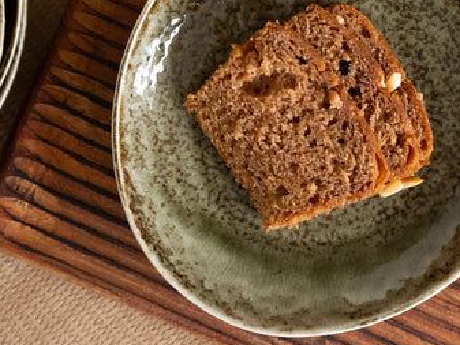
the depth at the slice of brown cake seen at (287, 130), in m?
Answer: 0.445
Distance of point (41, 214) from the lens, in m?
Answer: 0.462
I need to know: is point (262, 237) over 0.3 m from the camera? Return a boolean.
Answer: true
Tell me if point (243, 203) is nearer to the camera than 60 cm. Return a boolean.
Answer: true
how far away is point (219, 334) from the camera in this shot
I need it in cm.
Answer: 47.1
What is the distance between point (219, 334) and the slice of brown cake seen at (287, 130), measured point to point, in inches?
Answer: 4.2
